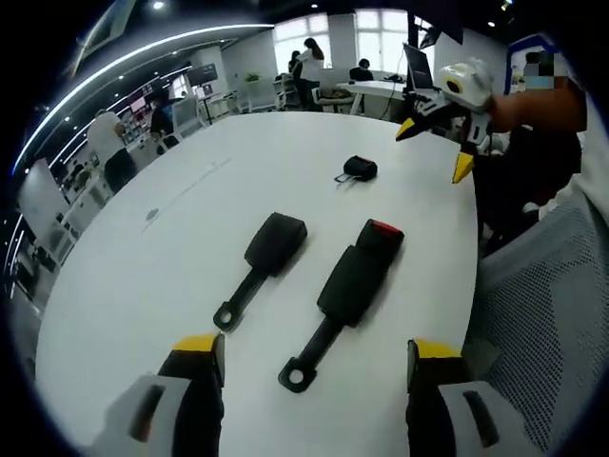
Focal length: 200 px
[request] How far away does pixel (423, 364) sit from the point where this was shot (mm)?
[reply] ~71 millimetres.
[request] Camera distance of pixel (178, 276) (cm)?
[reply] ~23.1 centimetres.
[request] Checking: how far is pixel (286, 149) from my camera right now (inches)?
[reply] ~17.1 inches.
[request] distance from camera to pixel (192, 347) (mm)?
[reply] ~76 millimetres.
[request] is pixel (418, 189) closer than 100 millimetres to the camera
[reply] No.
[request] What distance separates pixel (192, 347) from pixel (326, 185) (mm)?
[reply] ~301 millimetres.
